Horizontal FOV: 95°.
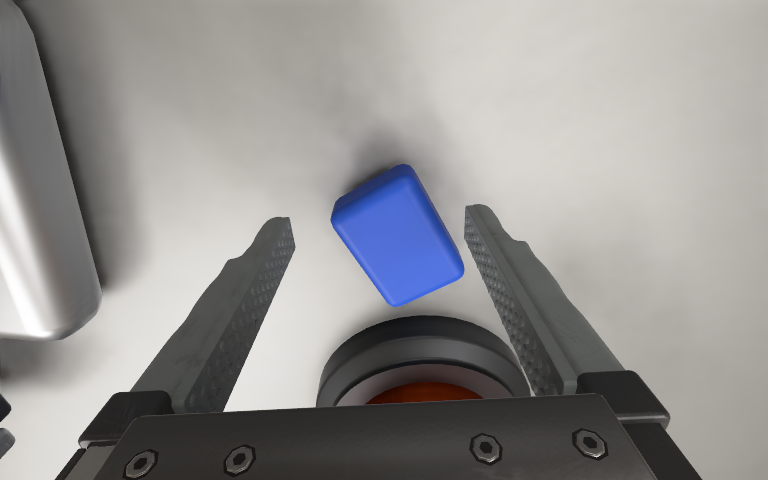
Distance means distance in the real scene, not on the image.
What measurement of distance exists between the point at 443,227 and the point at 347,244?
2.01 inches

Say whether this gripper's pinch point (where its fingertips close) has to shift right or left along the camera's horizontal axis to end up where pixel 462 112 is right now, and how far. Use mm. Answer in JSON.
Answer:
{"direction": "right", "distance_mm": 43}

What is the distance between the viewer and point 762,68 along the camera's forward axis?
0.570 feet

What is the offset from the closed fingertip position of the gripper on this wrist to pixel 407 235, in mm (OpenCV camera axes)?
(15, 4, 14)

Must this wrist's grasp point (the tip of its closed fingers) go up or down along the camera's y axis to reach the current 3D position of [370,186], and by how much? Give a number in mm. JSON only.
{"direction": "up", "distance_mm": 21}

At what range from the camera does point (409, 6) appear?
0.161 metres

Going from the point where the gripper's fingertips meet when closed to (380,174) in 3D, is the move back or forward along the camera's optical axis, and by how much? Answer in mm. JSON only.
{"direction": "forward", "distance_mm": 30}

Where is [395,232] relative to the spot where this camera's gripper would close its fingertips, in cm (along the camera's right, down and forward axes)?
(0.9, 0.2, 1.3)

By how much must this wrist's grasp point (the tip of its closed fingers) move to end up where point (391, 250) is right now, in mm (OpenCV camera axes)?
(7, 12, 18)

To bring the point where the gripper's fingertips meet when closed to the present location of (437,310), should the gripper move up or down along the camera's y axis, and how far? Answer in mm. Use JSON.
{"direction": "down", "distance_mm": 54}

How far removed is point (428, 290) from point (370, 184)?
6.7 cm

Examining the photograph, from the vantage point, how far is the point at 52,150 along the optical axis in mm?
172

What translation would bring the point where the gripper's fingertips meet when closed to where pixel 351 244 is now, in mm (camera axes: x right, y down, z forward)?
(-14, 8, 17)

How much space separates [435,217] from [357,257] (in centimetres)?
4.6

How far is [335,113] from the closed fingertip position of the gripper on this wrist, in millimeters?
64

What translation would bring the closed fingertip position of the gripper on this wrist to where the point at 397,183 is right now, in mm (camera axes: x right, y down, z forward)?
(9, -21, 3)

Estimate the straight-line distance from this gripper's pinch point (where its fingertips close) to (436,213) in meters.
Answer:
0.037

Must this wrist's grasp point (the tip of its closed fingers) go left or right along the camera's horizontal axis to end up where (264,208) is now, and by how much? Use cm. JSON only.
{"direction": "left", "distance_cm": 6.7}

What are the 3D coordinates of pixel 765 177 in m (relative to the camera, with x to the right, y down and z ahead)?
(0.214, -0.035, 0.200)

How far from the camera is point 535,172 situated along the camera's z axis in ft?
0.648
